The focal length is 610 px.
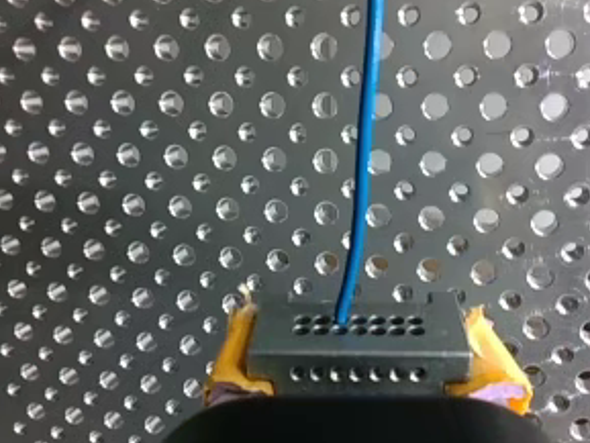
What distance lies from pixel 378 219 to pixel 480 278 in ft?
0.146

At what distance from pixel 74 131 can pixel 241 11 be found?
0.278ft

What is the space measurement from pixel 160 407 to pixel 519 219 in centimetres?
17.4

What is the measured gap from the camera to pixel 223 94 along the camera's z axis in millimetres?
235

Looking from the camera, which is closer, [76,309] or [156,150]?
[156,150]

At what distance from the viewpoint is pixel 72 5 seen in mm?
244

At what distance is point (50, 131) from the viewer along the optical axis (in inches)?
10.21

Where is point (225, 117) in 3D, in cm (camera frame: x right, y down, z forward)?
(-2.6, -3.9, 23.7)

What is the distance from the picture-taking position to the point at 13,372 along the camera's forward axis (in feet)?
0.966

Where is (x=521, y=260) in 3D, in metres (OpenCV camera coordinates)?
(0.083, 0.014, 0.218)

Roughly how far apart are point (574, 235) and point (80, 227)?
19.6 centimetres

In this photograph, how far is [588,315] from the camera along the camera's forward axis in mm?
216

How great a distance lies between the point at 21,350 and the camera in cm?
29.0

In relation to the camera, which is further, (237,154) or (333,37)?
(237,154)

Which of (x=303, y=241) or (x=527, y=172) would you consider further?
(x=303, y=241)

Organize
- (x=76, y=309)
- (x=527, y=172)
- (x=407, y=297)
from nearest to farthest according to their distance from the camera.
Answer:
1. (x=527, y=172)
2. (x=407, y=297)
3. (x=76, y=309)

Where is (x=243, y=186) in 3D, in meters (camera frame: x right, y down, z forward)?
(-0.020, -0.013, 0.243)

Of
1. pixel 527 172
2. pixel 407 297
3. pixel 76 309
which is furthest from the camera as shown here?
pixel 76 309

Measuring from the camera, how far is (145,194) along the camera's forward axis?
254 mm

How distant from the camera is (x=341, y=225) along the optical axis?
23.4 cm

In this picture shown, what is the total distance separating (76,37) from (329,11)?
0.326ft

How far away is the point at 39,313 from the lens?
28.5 centimetres
